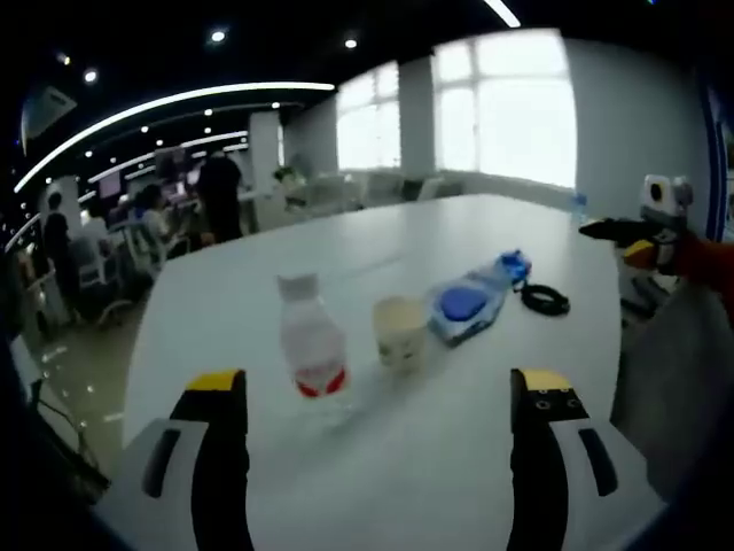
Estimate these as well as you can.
If the cup and the bottle at column 312, row 341 swapped places, would the cup end up farther from the camera than it is now?
[a] no
[b] yes

a

Would `dist(the cup) > dist(the bottle at column 312, row 341)` evaluate to true, with dist measured from the camera?
[a] yes
[b] no

a

